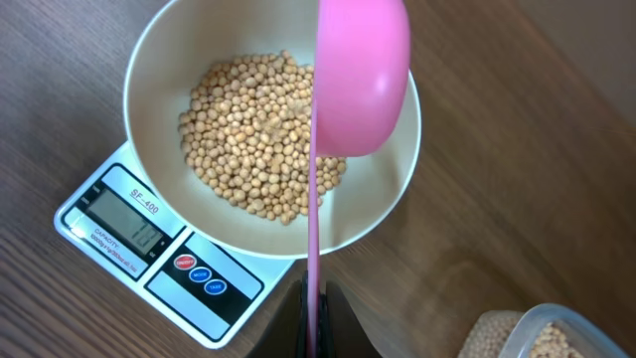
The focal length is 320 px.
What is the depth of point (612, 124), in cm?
40.0
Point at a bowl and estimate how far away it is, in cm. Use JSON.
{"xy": [202, 31], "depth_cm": 20.3}
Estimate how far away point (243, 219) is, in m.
0.21
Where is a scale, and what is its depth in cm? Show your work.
Position in the image: (206, 283)
Endpoints: (87, 179), (256, 309)
Size in the image = √((256 - 87)² + (309 - 179)²) = 213 px
Actual size ≈ 15.2 cm
Depth = focal length × actual size / size in the image = 320 × 15.2 / 213 = 22.8 cm
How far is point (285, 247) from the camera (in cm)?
18.3
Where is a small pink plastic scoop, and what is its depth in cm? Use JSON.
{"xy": [363, 40], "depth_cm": 10.8}
